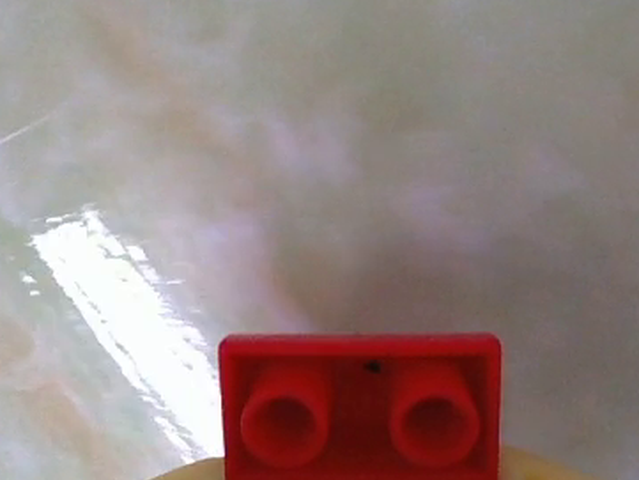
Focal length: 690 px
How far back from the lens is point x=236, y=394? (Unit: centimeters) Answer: 7.8 cm
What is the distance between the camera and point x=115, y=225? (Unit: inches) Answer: 4.6 in
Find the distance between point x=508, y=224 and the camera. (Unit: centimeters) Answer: 10.9 cm
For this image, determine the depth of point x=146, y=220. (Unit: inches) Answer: 4.6 in
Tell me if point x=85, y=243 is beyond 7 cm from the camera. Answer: Yes
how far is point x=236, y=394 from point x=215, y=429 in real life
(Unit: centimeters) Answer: 4.6 cm
